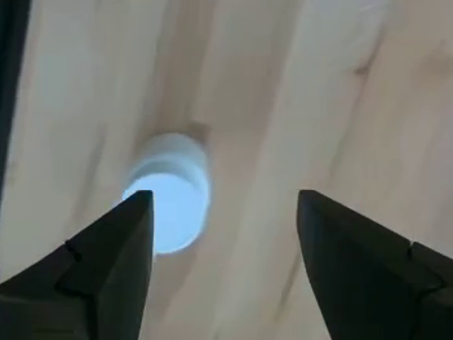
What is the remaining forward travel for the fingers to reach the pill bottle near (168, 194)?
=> 55 millimetres.
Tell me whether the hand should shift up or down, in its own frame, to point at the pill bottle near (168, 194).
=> Down.
